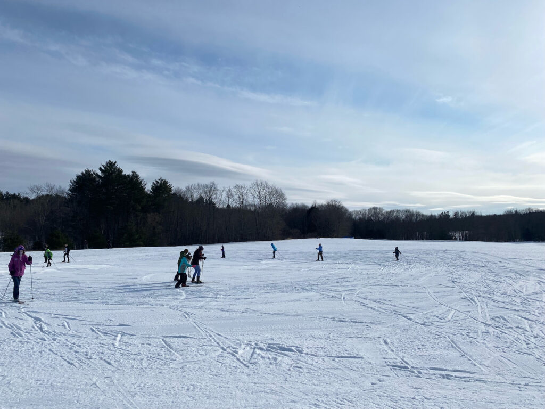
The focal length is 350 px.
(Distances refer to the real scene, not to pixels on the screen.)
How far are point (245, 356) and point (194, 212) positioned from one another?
6718cm

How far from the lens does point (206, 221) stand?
72.1 meters

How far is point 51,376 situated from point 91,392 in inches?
37.6

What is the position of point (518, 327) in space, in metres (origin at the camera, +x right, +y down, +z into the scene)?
(5.70, 2.85, 8.14)

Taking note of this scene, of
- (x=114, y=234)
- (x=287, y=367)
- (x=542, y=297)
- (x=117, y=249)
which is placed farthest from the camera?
(x=114, y=234)

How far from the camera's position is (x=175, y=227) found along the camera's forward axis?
70375 millimetres

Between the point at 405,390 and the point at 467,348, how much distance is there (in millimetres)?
2582

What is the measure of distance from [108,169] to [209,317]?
5033 centimetres

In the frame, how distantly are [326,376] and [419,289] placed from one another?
9.85m

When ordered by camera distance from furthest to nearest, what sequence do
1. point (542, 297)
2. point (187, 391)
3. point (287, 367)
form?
point (542, 297), point (287, 367), point (187, 391)

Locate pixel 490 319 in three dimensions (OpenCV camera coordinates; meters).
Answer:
(5.56, 2.92, 8.91)

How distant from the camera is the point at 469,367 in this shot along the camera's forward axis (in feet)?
18.7

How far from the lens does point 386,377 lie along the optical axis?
525 cm

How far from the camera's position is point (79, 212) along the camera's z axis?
53.4m

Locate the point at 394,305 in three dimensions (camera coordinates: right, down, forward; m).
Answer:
(3.64, 3.03, 10.48)

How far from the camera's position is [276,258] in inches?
1201

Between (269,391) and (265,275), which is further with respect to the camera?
(265,275)

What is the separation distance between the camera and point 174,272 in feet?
63.6

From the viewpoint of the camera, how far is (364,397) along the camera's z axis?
15.1ft

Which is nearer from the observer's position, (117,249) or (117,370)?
(117,370)

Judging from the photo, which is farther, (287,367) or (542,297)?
(542,297)

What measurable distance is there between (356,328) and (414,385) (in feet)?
9.56

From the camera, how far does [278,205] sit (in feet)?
244
